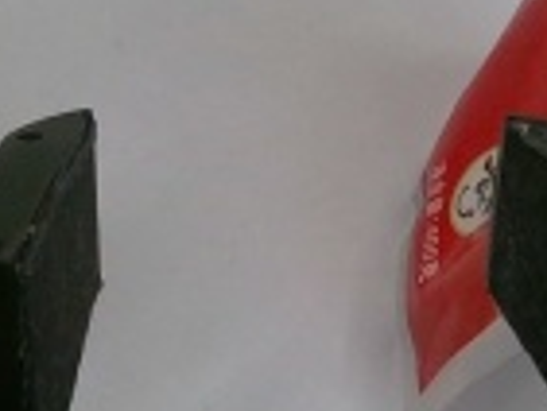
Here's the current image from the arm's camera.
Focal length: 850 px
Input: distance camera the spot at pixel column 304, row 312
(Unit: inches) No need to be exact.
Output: I'd say 8 in.
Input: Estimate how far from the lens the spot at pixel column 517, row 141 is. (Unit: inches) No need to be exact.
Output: 4 in, roughly.
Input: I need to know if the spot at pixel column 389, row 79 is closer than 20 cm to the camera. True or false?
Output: false
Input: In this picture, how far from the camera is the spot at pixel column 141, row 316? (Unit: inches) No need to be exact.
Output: Maybe 7 in.
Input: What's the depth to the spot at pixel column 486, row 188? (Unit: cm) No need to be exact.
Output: The depth is 18 cm.
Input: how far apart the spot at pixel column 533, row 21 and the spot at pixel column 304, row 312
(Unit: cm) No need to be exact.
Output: 8 cm or so.
